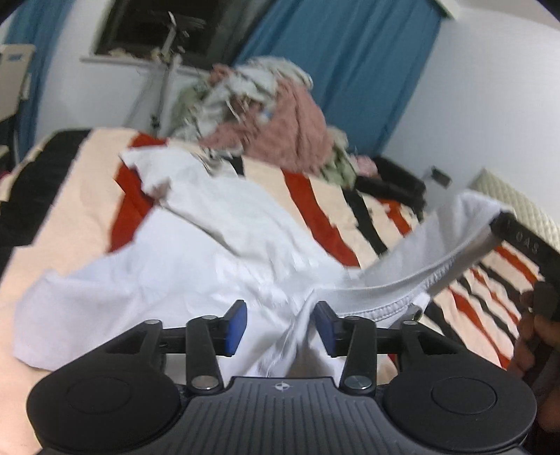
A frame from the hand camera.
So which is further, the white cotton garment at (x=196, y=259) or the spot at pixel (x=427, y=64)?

The spot at pixel (x=427, y=64).

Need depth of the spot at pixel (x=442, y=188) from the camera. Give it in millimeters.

Approx. 1619 millimeters.

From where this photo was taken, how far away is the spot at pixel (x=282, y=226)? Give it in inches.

Approx. 18.8 inches.

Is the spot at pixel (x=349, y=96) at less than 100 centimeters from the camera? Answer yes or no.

No.

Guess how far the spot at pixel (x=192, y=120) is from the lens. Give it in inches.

Approx. 46.2 inches.

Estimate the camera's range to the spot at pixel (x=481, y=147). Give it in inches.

Approx. 51.9 inches.

